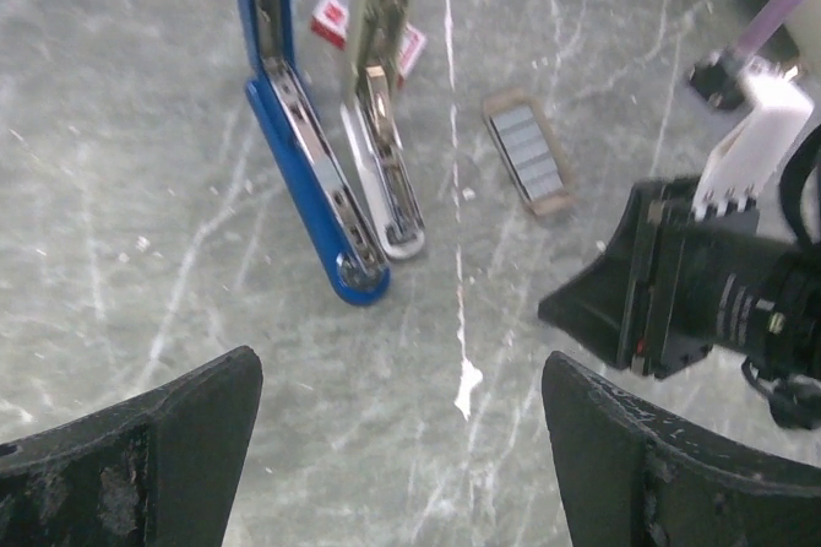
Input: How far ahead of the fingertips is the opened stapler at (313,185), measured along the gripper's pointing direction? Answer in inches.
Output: 6.5
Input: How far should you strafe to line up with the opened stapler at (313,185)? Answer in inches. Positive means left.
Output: 2.3
